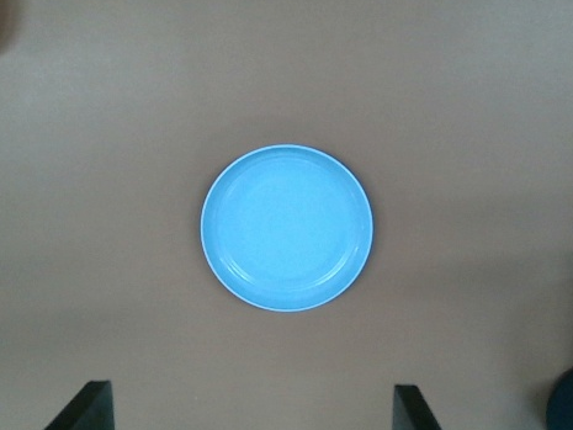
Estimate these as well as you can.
Does the end effector have to travel left to line up with the blue plate located at x=287, y=221?
[a] No
[b] Yes
Answer: a
To get the blue plate located at x=287, y=221 straight ahead of the gripper, up or down in its camera view?
[a] down
[b] up
Answer: b
Determine the axial distance between the fingertips and the blue plate located at x=287, y=221.
[a] 71.6 centimetres
[b] 40.8 centimetres
Answer: b
